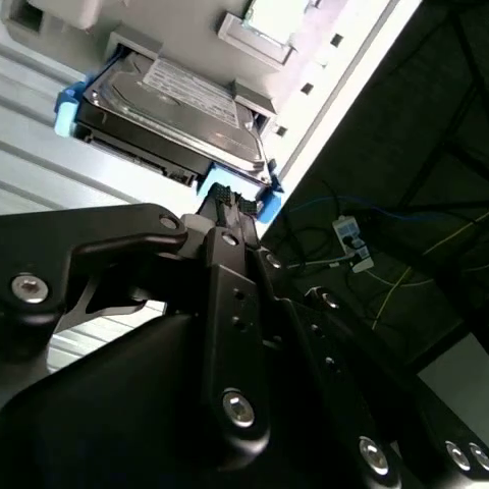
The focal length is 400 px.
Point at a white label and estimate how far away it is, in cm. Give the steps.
Position in the image: (165, 76)
Edges: (150, 69), (236, 112)
Size in the image = √((236 - 150)² + (112 - 69)²) = 96 px
True size ≈ 6.0 cm
Depth = focal length × true size / size in the image = 400 × 6.0 / 96 = 25.0 cm
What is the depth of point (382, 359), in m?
0.10
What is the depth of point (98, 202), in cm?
38.6
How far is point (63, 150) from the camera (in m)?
0.36
